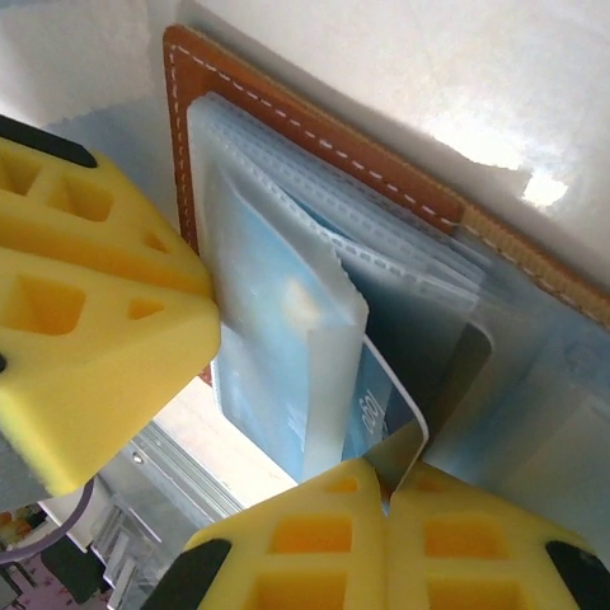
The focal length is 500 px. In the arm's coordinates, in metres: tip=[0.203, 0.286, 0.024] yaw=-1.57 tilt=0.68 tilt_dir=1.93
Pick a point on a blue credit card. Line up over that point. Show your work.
Blue credit card: pixel (383, 409)
Where the gripper would land: (425, 438)
Error right in the image ≈ 0.000 m
Error up in the image ≈ 0.025 m
Image right, in the arm's axes = (cos(yaw), sin(yaw)) = (cos(-1.57), sin(-1.57)) = (0.001, -1.000)
Image up, in the arm's axes = (-sin(yaw), cos(yaw)) = (1.000, 0.001)
Move = error right * image right + error up * image up = 0.000 * (0.001, -1.000) + 0.025 * (1.000, 0.001) = (0.025, 0.000) m
New position = tip + move = (0.203, 0.286) + (0.025, 0.000) = (0.228, 0.286) m
Distance to move = sqrt(0.025^2 + 0.000^2) = 0.025 m
Lined up before moving (within 0.02 m)? 0.025 >= 0.02, so no
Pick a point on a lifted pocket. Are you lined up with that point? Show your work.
Lifted pocket: pixel (281, 343)
Where the gripper would land: (425, 438)
Error right in the image ≈ -0.023 m
Error up in the image ≈ 0.024 m
Image right, in the arm's axes = (cos(yaw), sin(yaw)) = (cos(-1.57), sin(-1.57)) = (0.001, -1.000)
Image up, in the arm's axes = (-sin(yaw), cos(yaw)) = (1.000, 0.001)
Move = error right * image right + error up * image up = -0.023 * (0.001, -1.000) + 0.024 * (1.000, 0.001) = (0.024, 0.023) m
New position = tip + move = (0.203, 0.286) + (0.024, 0.023) = (0.227, 0.309) m
Distance to move = sqrt(0.024^2 + 0.023^2) = 0.033 m
Lined up (within 0.02 m)? 0.033 >= 0.02, so no
